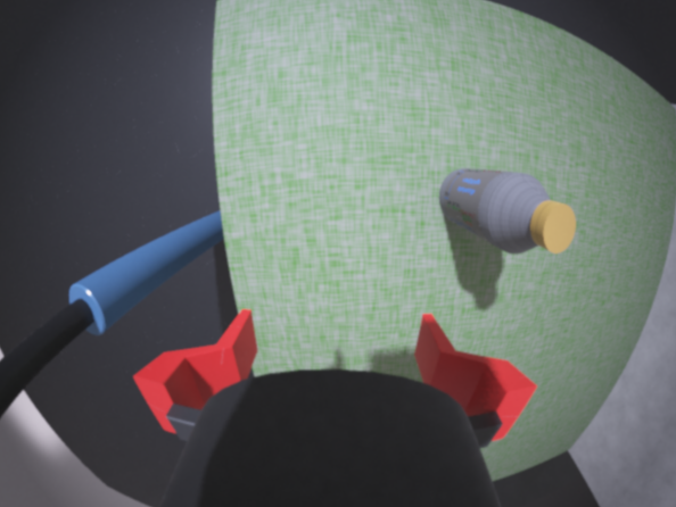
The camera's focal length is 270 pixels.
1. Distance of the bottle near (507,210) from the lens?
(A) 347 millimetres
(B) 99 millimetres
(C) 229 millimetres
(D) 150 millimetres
D
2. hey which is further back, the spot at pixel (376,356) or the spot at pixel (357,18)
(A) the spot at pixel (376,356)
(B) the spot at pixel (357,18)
A
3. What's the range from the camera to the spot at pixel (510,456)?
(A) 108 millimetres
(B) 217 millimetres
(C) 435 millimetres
C
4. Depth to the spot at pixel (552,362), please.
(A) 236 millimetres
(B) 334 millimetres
B
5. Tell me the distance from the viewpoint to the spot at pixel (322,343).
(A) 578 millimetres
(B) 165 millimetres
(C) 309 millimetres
C
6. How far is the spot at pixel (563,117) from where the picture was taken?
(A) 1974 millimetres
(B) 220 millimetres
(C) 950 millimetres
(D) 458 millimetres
B
